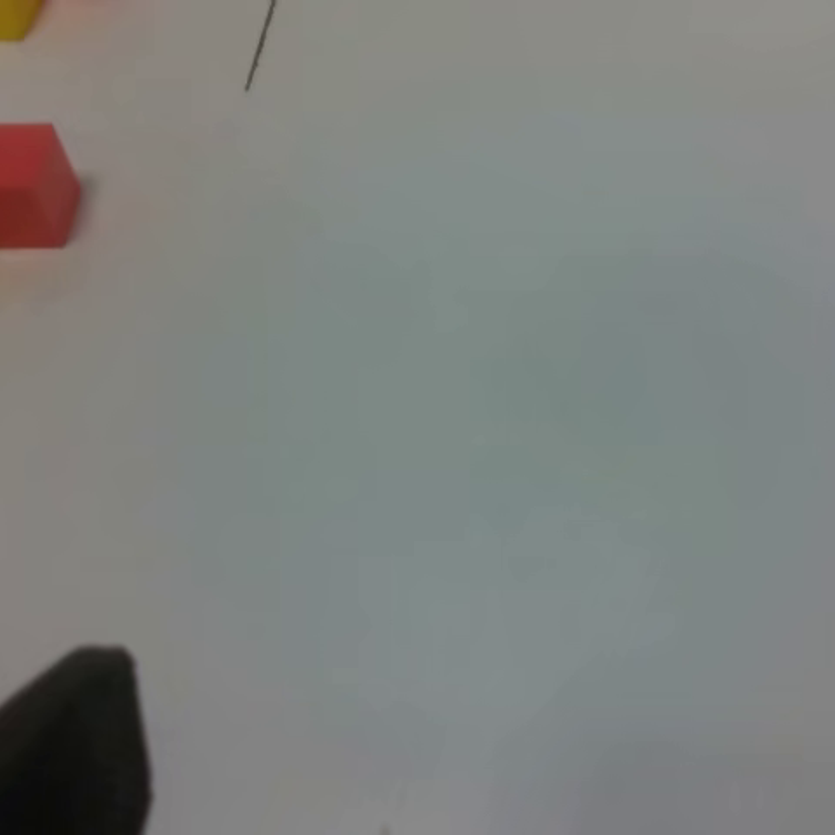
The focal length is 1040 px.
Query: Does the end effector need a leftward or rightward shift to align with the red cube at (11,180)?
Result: left
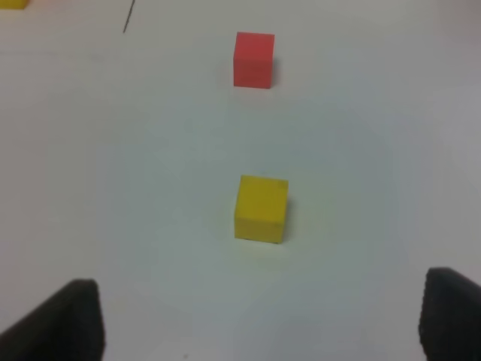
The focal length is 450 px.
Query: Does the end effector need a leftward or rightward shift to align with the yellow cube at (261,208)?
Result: right
